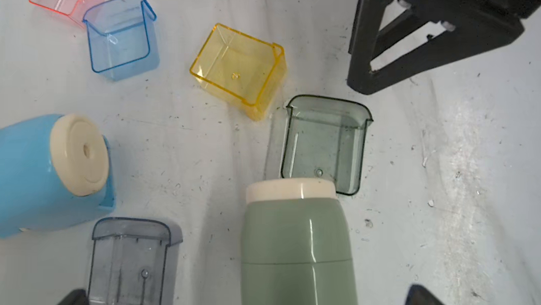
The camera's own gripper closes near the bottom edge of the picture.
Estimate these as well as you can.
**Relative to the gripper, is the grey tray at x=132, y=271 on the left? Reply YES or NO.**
YES

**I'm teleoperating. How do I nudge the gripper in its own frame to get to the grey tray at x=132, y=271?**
7.1 cm left, then 11.8 cm down, then 10.5 cm forward

